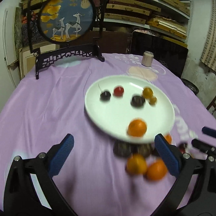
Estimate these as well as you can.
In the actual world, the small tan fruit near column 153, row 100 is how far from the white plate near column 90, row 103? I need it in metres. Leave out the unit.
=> 0.189
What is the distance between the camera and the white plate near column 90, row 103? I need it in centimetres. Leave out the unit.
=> 26.4
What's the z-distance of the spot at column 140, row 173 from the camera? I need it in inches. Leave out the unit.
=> 5.9
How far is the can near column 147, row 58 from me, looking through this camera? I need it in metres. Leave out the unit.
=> 0.525
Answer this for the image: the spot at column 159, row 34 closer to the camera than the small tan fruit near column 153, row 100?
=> no
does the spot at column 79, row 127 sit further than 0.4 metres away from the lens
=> no
